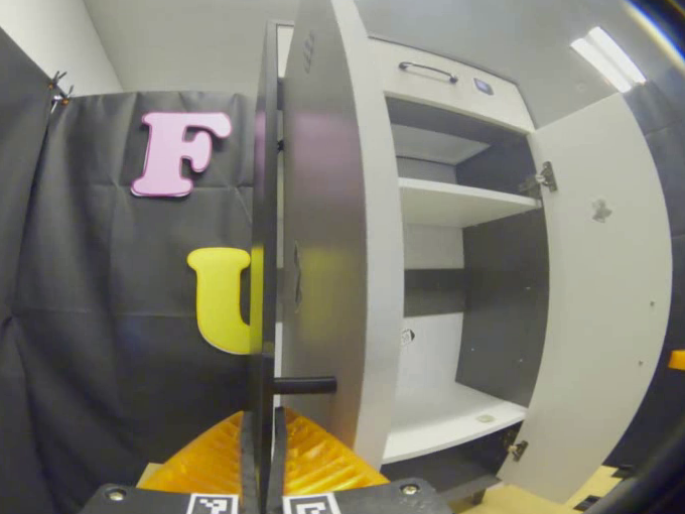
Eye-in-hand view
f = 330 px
Can you estimate how far the spot at pixel column 53, row 313 is from the spot at pixel column 171, row 366?
A. 6.4 inches
B. 1.3 inches
C. 13.9 inches
D. 2.9 inches
Answer:
C
Find the real distance, not the image one, between the spot at pixel column 106, row 443 and the spot at pixel column 29, row 274.
A. 13.7 inches
B. 37.3 inches
C. 61.5 inches
D. 22.6 inches
Answer:
D
What is the range offset of the spot at pixel column 412, row 30 behind the spot at pixel column 53, row 313?
A. 19.1 inches
B. 76.9 inches
C. 154.0 inches
D. 38.4 inches
Answer:
D
Find the depth of the spot at pixel column 171, row 366.
A. 124.1 inches
B. 57.2 inches
C. 26.4 inches
Answer:
C
Estimate depth: the spot at pixel column 106, row 443.
A. 7.1 inches
B. 21.6 inches
C. 12.4 inches
Answer:
B
Find the distance between the spot at pixel column 190, row 74 and the spot at pixel column 63, row 199.
A. 79.0 inches
B. 138.0 inches
C. 241.1 inches
Answer:
A
Would you say the spot at pixel column 29, row 274 sits under 10 inches away from the camera?
A. Yes
B. No
Answer:
B
Could you check which is nearer to the camera, the spot at pixel column 63, row 199 or the spot at pixel column 190, row 74?
A. the spot at pixel column 63, row 199
B. the spot at pixel column 190, row 74
Answer:
A
